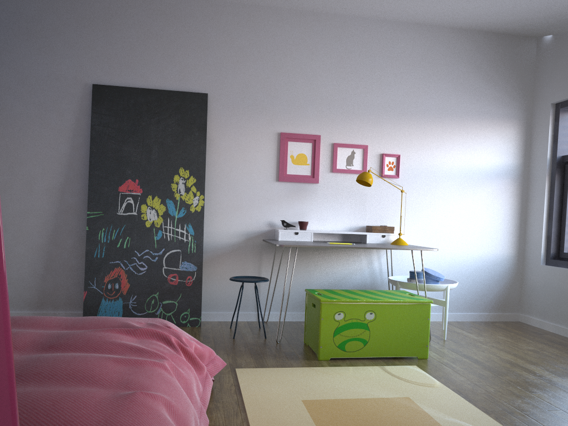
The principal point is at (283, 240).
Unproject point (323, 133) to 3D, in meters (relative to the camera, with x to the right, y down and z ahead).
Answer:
(0.36, -0.98, 4.52)

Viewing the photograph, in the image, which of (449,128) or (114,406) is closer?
(114,406)

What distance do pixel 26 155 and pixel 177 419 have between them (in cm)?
340

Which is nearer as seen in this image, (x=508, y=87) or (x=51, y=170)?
(x=51, y=170)

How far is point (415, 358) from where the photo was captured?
3.46m

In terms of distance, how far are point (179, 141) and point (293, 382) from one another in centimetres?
237

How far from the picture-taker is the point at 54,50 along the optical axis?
4079 mm

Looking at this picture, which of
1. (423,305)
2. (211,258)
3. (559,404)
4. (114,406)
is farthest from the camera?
(211,258)

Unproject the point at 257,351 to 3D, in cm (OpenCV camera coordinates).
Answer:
(-19, 79, 349)

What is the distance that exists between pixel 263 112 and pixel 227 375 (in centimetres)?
245

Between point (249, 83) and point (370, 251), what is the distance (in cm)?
190

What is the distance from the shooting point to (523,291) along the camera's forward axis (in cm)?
494

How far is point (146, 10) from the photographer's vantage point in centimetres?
419

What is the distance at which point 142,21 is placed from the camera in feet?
13.7

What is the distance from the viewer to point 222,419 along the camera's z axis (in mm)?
2310

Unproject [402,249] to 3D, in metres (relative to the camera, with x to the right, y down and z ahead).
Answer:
(0.93, 0.07, 3.84)

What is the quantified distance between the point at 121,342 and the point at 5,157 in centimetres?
297

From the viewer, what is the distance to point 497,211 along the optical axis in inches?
192

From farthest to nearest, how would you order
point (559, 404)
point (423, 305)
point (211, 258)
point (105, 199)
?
point (211, 258), point (105, 199), point (423, 305), point (559, 404)

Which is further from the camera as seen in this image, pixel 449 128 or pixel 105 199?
pixel 449 128

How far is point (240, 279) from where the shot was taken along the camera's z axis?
13.0 feet

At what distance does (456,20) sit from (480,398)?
3247mm

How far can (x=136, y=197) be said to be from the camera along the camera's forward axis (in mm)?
4134
